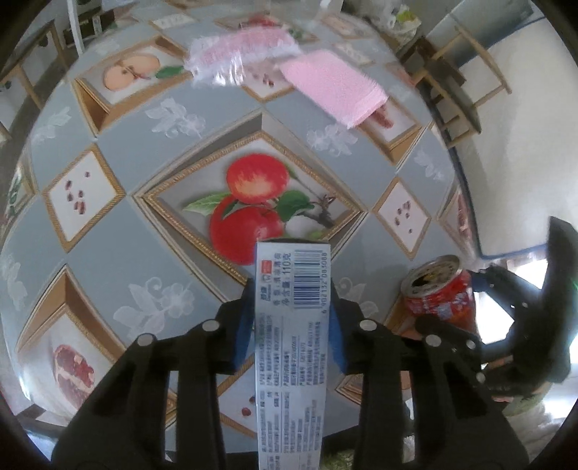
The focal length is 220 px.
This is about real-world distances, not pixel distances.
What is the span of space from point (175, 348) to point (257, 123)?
0.174m

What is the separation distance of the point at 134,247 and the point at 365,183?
19.5 centimetres

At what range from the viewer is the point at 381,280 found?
0.175 metres

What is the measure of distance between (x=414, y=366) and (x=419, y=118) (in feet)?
1.148

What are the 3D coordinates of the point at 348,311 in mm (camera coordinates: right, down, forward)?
(24, 34, 86)

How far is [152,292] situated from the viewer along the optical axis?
11.7cm

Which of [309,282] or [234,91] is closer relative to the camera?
[309,282]

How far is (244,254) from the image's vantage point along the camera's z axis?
0.144 meters

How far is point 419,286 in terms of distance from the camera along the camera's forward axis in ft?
0.517

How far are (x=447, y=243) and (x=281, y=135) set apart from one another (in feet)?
0.723

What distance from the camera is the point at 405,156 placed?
0.230 metres

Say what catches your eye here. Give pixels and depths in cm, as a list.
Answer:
- long blue-white carton (289, 343): 8.9 cm

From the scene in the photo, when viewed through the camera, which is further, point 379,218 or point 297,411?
point 379,218

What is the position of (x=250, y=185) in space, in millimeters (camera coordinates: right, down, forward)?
(-29, -32, 158)

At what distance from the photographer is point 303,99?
7.87 inches

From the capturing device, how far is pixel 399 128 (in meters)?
0.244

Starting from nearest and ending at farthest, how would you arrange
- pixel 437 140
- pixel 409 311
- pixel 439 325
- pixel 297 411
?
pixel 297 411 → pixel 439 325 → pixel 409 311 → pixel 437 140

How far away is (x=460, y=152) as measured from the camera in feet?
3.913
